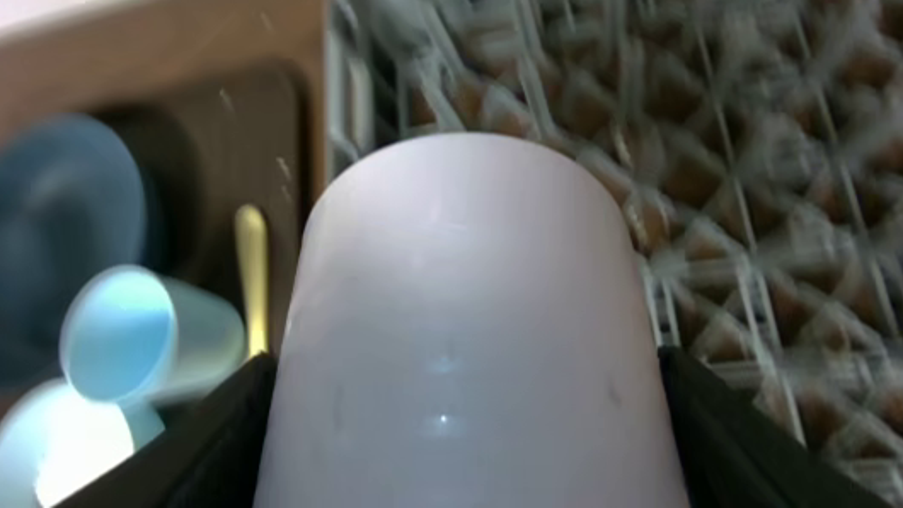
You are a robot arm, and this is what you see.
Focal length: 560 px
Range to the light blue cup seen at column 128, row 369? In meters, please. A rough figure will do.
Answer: 0.34
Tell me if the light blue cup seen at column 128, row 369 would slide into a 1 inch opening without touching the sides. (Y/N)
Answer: N.
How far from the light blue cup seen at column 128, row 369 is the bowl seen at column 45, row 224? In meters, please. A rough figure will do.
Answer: 0.20
